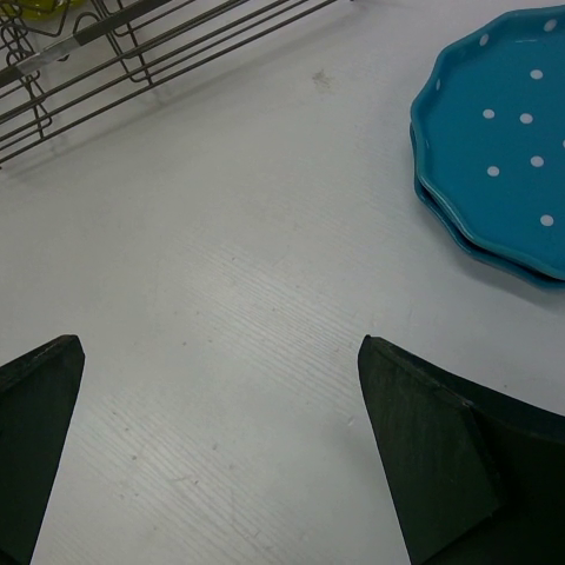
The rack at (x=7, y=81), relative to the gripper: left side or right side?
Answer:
left
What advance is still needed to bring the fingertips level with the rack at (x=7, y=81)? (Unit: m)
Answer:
0.226 metres
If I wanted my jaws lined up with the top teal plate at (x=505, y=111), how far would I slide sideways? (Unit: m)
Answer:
right by 0.193 metres
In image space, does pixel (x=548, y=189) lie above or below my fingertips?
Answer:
above
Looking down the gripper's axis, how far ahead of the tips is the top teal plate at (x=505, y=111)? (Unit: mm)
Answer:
208 millimetres
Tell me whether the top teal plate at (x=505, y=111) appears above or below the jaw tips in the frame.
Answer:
above
